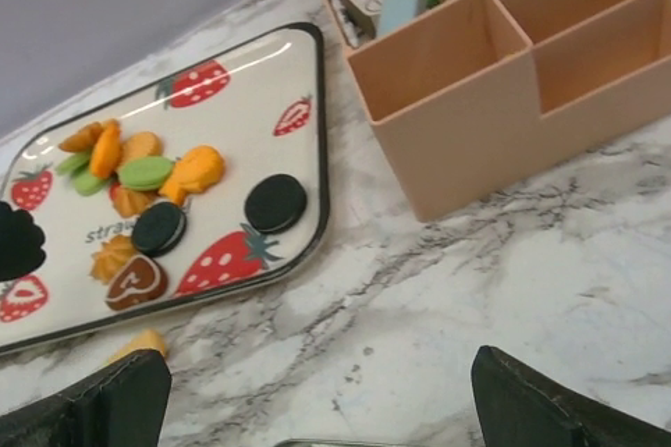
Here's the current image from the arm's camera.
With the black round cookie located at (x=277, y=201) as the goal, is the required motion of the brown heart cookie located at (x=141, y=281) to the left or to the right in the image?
Right
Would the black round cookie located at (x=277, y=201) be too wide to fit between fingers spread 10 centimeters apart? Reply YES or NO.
NO
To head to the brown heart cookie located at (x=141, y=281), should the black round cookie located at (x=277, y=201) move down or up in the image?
Down
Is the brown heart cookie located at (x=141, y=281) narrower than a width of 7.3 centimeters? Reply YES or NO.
YES
